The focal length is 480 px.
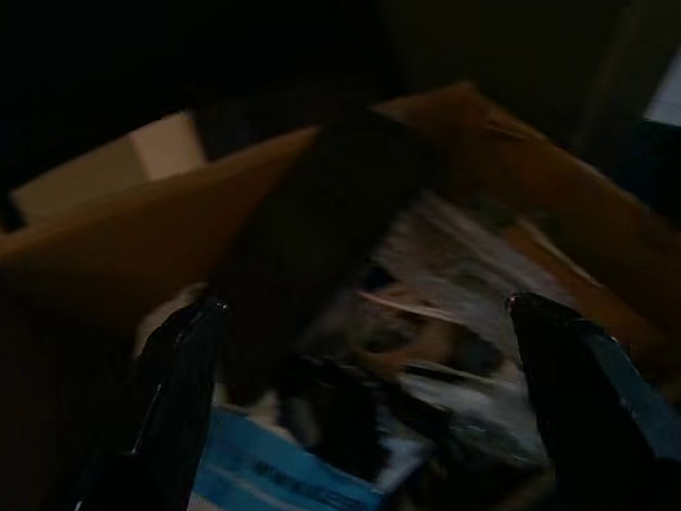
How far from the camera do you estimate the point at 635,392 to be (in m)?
0.071

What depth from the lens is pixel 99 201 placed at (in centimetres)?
39.3

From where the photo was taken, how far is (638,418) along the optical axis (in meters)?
0.068

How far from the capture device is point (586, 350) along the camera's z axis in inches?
3.06

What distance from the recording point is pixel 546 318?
0.095 metres

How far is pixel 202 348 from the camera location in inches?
3.59

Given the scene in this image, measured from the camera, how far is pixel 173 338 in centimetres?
8.3

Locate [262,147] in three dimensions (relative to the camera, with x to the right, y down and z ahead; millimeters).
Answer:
(-68, -95, 423)

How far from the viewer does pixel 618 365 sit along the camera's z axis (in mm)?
74

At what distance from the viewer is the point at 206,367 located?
3.65 inches
